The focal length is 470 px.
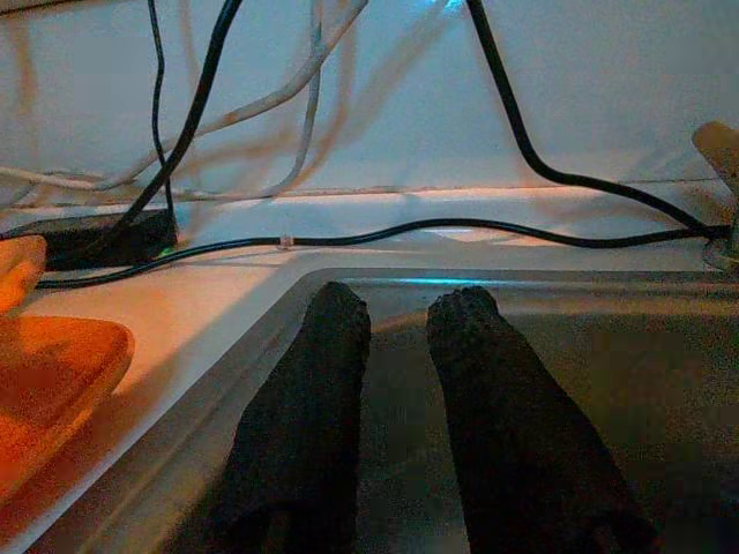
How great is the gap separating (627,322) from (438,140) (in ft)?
0.549

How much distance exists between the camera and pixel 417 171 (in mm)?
331

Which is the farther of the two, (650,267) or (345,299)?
(650,267)

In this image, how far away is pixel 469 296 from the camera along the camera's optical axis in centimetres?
10.2

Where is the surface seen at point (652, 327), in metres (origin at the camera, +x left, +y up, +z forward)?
(-0.140, -0.028, 0.225)

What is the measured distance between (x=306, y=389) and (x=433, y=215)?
275 millimetres

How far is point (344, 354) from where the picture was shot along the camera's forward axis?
0.076 m

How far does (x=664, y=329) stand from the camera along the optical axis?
0.223m

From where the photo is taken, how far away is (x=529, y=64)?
10.97 inches

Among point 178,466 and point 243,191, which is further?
point 243,191

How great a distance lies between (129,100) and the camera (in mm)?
355

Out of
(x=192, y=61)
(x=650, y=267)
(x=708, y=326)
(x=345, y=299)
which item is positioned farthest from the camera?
(x=192, y=61)

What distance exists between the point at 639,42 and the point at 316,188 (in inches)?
8.93

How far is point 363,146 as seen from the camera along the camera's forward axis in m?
0.332

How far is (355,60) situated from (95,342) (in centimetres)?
22.9

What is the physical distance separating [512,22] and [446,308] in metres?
0.240

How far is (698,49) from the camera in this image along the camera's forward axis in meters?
0.254

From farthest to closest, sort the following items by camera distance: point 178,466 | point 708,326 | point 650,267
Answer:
point 650,267 → point 708,326 → point 178,466

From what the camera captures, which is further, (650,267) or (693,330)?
(650,267)

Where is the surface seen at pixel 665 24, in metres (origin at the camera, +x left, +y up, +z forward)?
(-0.166, 0.137, 0.254)

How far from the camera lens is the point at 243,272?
1.049ft

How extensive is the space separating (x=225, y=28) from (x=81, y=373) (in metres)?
0.182

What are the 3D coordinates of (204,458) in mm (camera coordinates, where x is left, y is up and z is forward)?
(58, -67, 162)
